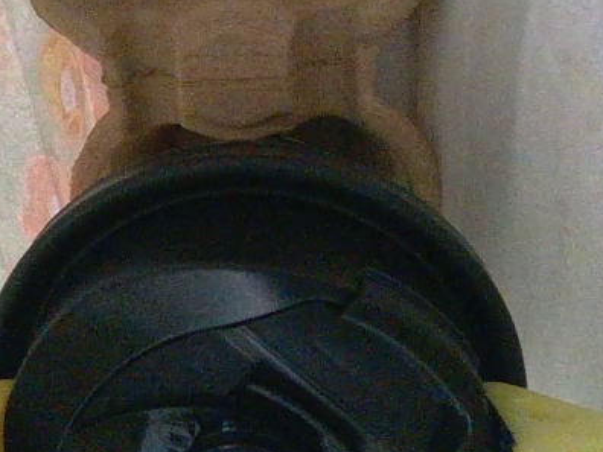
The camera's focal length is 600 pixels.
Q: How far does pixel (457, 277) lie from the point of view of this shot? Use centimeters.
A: roughly 8.7 cm
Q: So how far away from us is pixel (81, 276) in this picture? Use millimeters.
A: roughly 74 mm
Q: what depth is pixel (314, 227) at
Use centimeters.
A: roughly 7.7 cm
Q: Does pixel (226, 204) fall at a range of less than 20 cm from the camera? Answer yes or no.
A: yes
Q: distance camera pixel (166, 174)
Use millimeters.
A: roughly 78 mm
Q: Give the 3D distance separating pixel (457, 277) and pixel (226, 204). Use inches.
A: roughly 1.3 in
